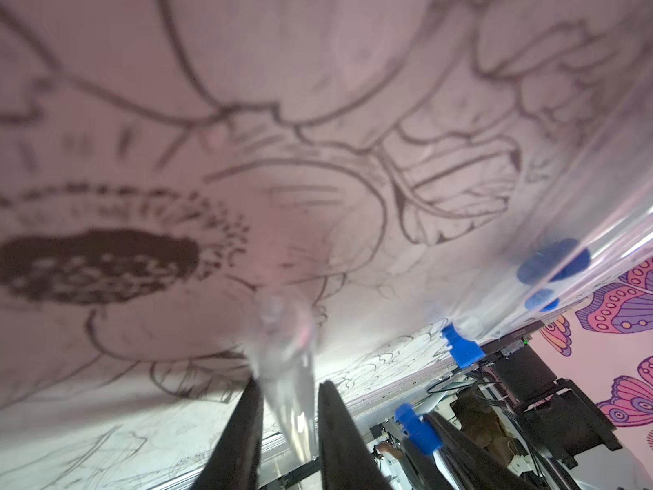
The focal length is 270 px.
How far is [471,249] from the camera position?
9.3 centimetres

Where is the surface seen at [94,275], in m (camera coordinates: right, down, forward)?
(-0.031, 0.004, 0.033)

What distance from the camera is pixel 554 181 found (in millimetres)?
82

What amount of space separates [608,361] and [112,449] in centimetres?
83.2

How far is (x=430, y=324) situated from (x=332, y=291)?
0.101 meters

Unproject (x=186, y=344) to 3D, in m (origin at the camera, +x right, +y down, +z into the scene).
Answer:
(-0.030, 0.020, 0.056)

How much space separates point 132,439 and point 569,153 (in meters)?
0.142

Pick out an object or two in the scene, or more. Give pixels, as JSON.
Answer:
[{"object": "clear test tube", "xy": [282, 339]}]

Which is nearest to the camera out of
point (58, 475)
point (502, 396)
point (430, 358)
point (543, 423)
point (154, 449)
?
point (58, 475)

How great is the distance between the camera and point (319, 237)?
5.1 centimetres

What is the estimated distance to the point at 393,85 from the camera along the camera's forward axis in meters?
0.035

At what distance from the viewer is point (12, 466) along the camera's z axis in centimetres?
5.9

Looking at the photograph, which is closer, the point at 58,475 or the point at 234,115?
the point at 234,115

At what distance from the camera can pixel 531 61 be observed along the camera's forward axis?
0.146 ft

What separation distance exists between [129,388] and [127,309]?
1.19 inches

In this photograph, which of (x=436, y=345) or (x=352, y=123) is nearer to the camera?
(x=352, y=123)

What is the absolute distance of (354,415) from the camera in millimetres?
78

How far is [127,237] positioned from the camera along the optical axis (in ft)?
0.104
